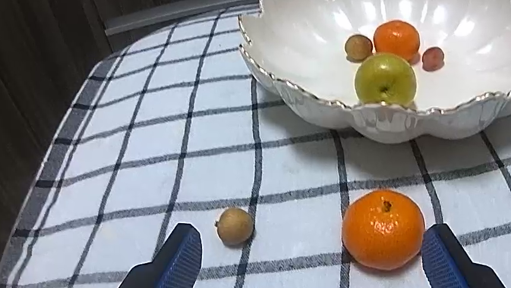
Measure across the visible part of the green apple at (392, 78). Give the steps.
True size ≈ 4.6 cm
Edge pixels: (354, 76), (415, 80)
Apparent size = √((415 - 354)² + (80 - 76)²) = 61 px
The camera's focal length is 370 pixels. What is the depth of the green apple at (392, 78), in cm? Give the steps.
Depth = focal length · true size / apparent size = 370 · 4.6 / 61 = 27.9 cm
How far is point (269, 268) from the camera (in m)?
0.205
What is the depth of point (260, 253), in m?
0.214
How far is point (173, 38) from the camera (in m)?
0.449
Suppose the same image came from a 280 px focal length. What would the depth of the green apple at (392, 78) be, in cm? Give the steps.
Depth = focal length · true size / apparent size = 280 · 4.6 / 61 = 21.1 cm
